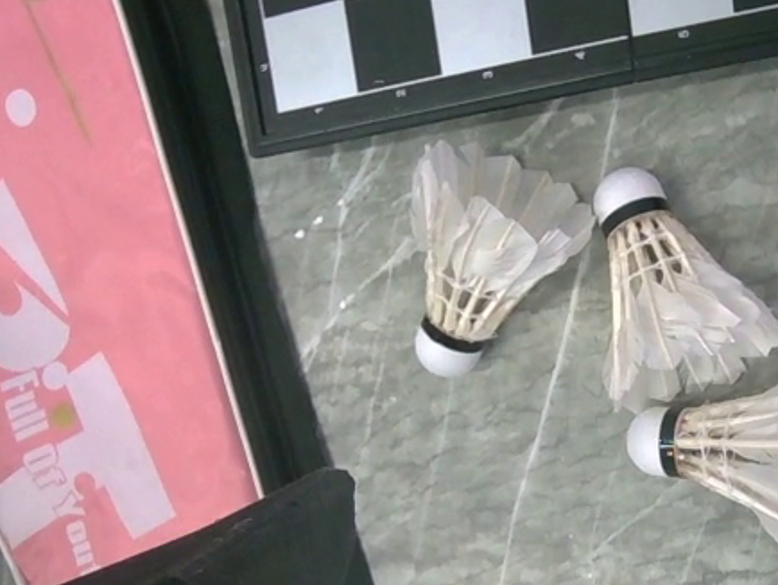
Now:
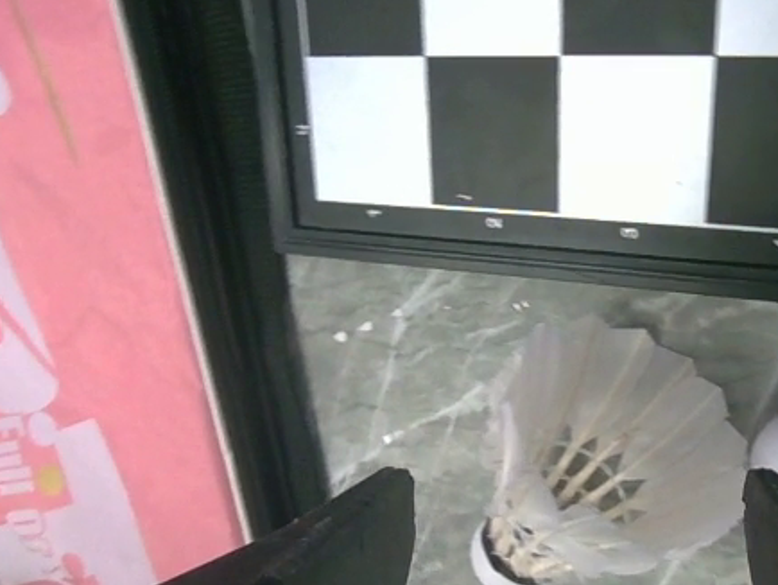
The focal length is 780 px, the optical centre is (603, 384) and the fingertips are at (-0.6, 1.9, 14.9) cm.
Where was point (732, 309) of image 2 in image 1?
[566, 130]
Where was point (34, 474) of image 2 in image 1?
[48, 414]
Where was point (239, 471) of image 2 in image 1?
[227, 359]
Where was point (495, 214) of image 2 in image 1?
[401, 87]
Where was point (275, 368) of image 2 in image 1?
[250, 273]
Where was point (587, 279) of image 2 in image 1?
[467, 123]
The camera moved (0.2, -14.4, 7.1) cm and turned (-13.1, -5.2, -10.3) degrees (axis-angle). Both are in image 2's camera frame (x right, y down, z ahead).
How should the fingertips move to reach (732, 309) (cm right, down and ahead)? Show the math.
Same point in image 1: (566, 130)
Lens distortion: small
With the camera's turn undone = (566, 130) rotated by (13.1, 5.2, 10.3) degrees = (705, -84)
Shift in y = -84 - 309 = -393 px
Pixels from centre = -84 - 384 = -468 px
Depth = (focal length * move down - pixels from centre * move ahead) / shift = (780 * (-14.4) - (-468) * 7.1) / (-393) = (-11232 - (-3322.8)) / (-393) = -7909.2 / (-393) = 20.1 cm
Right of the camera = (x - centre x) * depth / focal length = (732 - 603) * 20.1 / 780 = 3.3 cm
Down from the camera = (y - centre y) * depth / focal length = (309 - 384) * 20.1 / 780 = -1.9 cm
From the fingertips = (right, down, depth) - fingertips = (3.3, -1.9, 20.1) - (-0.6, 1.9, 14.9) = (3.9, -3.8, 5.2) cm
Between the fingers? no
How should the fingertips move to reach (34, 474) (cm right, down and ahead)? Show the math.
Same point in image 1: (48, 414)
Lens distortion: small
With the camera's turn undone = (48, 414) rotated by (13.1, 5.2, 10.3) degrees = (152, 146)
Shift in y = 146 - 474 = -328 px
Pixels from centre = 146 - 384 = -238 px
Depth = (focal length * move down - pixels from centre * move ahead) / shift = (780 * (-14.4) - (-238) * 7.1) / (-328) = (-11232 - (-1689.8)) / (-328) = -9542.2 / (-328) = 29.1 cm
Right of the camera ≈ -21.5 cm
Down from the camera ≈ 3.4 cm
From the fingertips = (right, down, depth) - fingertips = (-21.5, 3.4, 29.1) - (-0.6, 1.9, 14.9) = (-20.9, 1.5, 14.2) cm
Between the fingers? no
